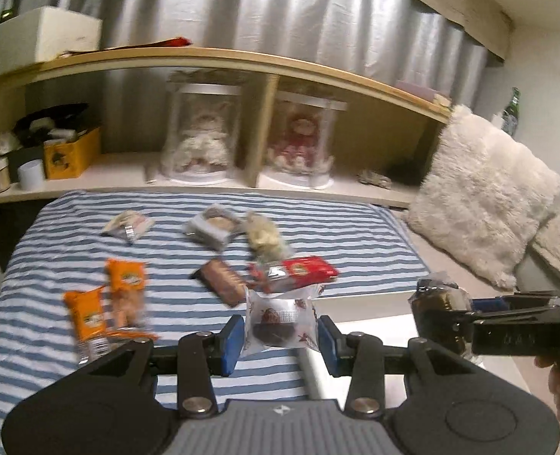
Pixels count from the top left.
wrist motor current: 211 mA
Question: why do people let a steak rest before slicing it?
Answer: resting helps the meat hold on to its juices when you cut it.

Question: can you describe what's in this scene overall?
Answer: a black gripper is reaching over a bed or similar surface covered in striped fabric, with several small packets scattered on it and a white open box close by. behind it there's a wooden shelf with two clear containers holding plush-looking toys, and a fluffy white cushion sits off to the right. another black robot gripper is visible at the right edge.

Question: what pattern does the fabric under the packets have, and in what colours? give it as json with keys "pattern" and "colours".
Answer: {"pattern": "stripes", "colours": ["blue", "white"]}

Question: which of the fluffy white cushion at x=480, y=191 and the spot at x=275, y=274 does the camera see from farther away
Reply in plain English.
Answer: the fluffy white cushion at x=480, y=191

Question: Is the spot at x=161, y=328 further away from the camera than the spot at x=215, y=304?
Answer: no

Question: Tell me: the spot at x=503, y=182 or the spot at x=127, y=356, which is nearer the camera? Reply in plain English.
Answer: The spot at x=127, y=356 is nearer the lens.

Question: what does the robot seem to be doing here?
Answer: it looks like it's picking up small packets and putting them in the white box.

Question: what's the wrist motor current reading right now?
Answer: the wrist motor current is 211 mA.

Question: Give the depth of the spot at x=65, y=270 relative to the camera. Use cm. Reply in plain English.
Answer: About 31.8 cm.

